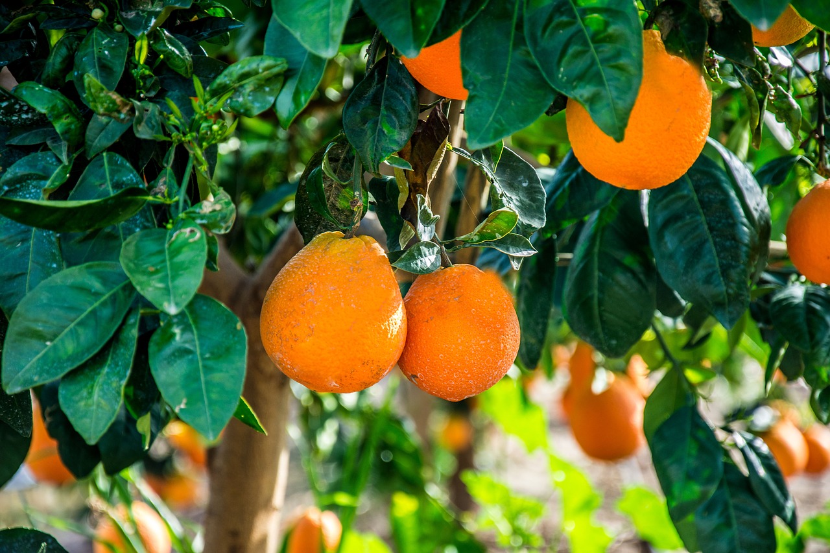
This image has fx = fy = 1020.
distance the orange located at [334, 316] to the orange fruit cluster located at [384, 327]:
1.1 in
Euclidean the green leaf located at [705, 240]–the spot at [98, 320]:
15.3 in
depth to the orange fruit cluster:
20.8 in
camera range to the green leaf located at [705, 240]:
26.1 in
